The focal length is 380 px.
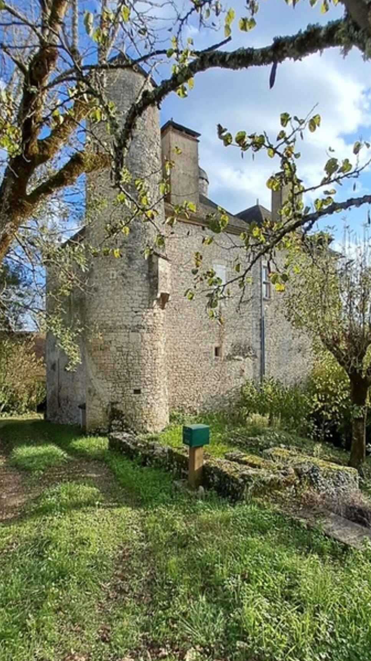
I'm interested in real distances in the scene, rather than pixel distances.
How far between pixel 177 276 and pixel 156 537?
9.31 m

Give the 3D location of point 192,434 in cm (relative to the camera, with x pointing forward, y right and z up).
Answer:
(517, 11, -144)

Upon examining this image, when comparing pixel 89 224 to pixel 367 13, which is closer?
pixel 367 13

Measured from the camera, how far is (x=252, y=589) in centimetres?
273

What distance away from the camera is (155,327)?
35.2ft

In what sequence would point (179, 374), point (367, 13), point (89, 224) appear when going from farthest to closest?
point (179, 374)
point (89, 224)
point (367, 13)

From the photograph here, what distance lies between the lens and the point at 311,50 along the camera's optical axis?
1545mm

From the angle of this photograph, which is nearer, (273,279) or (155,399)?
(273,279)

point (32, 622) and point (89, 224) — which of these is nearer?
point (32, 622)

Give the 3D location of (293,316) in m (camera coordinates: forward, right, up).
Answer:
(9.01, 2.59, 0.32)

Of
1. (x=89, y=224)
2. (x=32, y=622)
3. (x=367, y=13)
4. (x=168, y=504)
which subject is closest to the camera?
(x=367, y=13)

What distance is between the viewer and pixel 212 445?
8375mm

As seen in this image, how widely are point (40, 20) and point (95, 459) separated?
6.95 m

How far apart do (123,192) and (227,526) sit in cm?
336

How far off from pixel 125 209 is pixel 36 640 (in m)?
9.28

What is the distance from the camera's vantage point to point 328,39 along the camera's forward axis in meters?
1.43

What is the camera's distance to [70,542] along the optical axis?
12.7ft

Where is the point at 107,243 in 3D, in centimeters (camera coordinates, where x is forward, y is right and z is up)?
(992, -195, 218)

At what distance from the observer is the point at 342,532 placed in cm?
358

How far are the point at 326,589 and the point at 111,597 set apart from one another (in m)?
1.71

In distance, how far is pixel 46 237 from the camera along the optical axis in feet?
23.7

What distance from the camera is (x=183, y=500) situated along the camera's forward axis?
4843 mm

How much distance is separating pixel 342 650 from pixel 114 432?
7.96 meters
